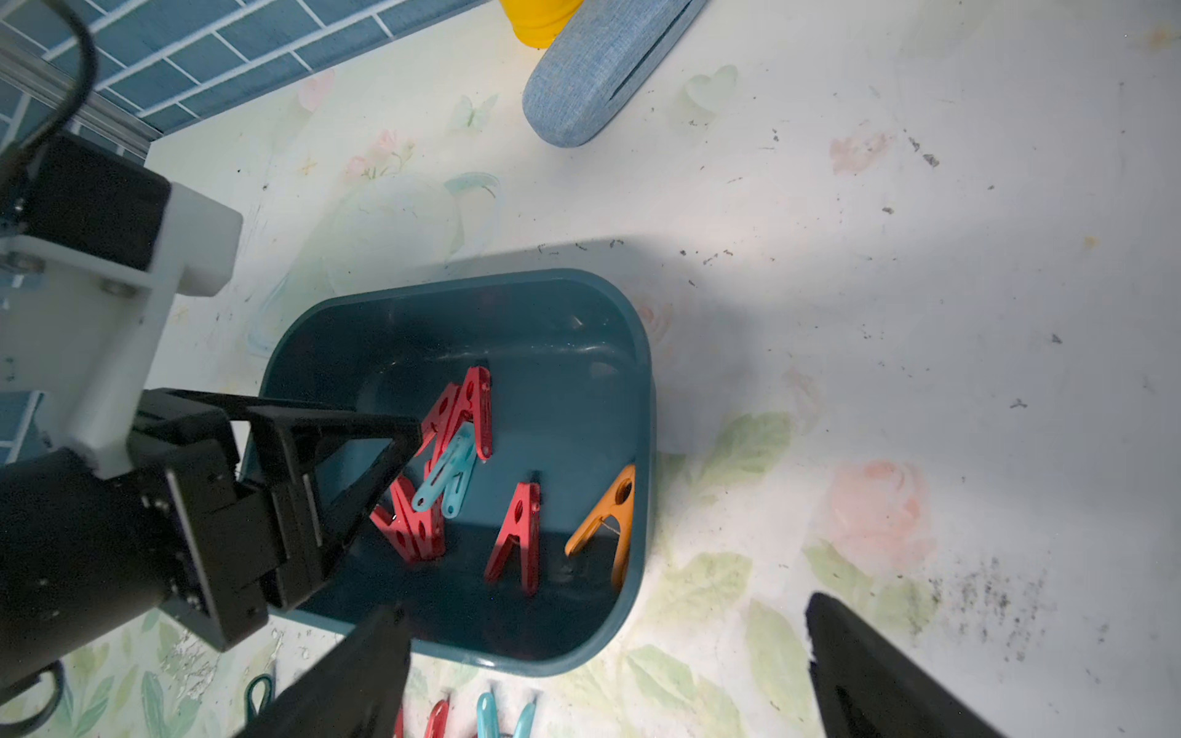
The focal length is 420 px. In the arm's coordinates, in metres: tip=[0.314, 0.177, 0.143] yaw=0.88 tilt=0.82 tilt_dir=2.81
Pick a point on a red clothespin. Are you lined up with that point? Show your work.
Red clothespin: pixel (523, 518)
Where the gripper would land if lowered vertically: (688, 562)
Offset right in the picture: about -0.089 m
Offset up in the picture: about 0.020 m
Picture right, in the arm's axes = (cos(yaw), sin(yaw)) = (cos(0.88), sin(0.88)) = (0.637, 0.771)
Picture up, in the arm's axes = (-sin(yaw), cos(yaw)) = (-0.771, 0.637)
Move = offset right * picture right + offset up * picture up = -0.089 * (0.637, 0.771) + 0.020 * (-0.771, 0.637) = (-0.072, -0.056) m
Target = tip + move = (0.314, 0.177) + (-0.072, -0.056) = (0.242, 0.121) m
Length of the move = sqrt((-0.072)^2 + (-0.056)^2) = 0.091 m
Lined up (within 0.02 m)? 0.091 >= 0.02, so no
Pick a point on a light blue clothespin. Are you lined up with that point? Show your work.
Light blue clothespin: pixel (449, 478)
Where the gripper would land if lowered vertically: (688, 562)
Offset right in the picture: about -0.145 m
Offset up in the picture: about 0.042 m
Picture right, in the arm's axes = (cos(yaw), sin(yaw)) = (cos(0.88), sin(0.88)) = (0.637, 0.771)
Picture up, in the arm's axes = (-sin(yaw), cos(yaw)) = (-0.771, 0.637)
Move = offset right * picture right + offset up * picture up = -0.145 * (0.637, 0.771) + 0.042 * (-0.771, 0.637) = (-0.125, -0.085) m
Target = tip + move = (0.314, 0.177) + (-0.125, -0.085) = (0.189, 0.092) m
Length of the move = sqrt((-0.125)^2 + (-0.085)^2) = 0.151 m
Lined up (within 0.02 m)? 0.151 >= 0.02, so no
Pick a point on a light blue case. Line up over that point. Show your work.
Light blue case: pixel (617, 39)
Where the gripper would land if lowered vertically: (688, 562)
Offset right in the picture: about -0.022 m
Offset up in the picture: about 0.296 m
Picture right, in the arm's axes = (cos(yaw), sin(yaw)) = (cos(0.88), sin(0.88)) = (0.637, 0.771)
Picture up, in the arm's axes = (-sin(yaw), cos(yaw)) = (-0.771, 0.637)
Move = offset right * picture right + offset up * picture up = -0.022 * (0.637, 0.771) + 0.296 * (-0.771, 0.637) = (-0.242, 0.172) m
Target = tip + move = (0.314, 0.177) + (-0.242, 0.172) = (0.072, 0.349) m
Length of the move = sqrt((-0.242)^2 + 0.172^2) = 0.297 m
Lined up to begin with (within 0.02 m)? 0.297 >= 0.02, so no
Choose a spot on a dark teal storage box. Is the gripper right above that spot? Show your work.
Dark teal storage box: pixel (371, 352)
Where the gripper would land if lowered vertically: (688, 562)
Offset right in the picture: about -0.212 m
Offset up in the picture: about 0.125 m
Picture right, in the arm's axes = (cos(yaw), sin(yaw)) = (cos(0.88), sin(0.88)) = (0.637, 0.771)
Picture up, in the arm's axes = (-sin(yaw), cos(yaw)) = (-0.771, 0.637)
Move = offset right * picture right + offset up * picture up = -0.212 * (0.637, 0.771) + 0.125 * (-0.771, 0.637) = (-0.231, -0.084) m
Target = tip + move = (0.314, 0.177) + (-0.231, -0.084) = (0.083, 0.093) m
Length of the move = sqrt((-0.231)^2 + (-0.084)^2) = 0.246 m
Lined up (within 0.02 m)? 0.246 >= 0.02, so no
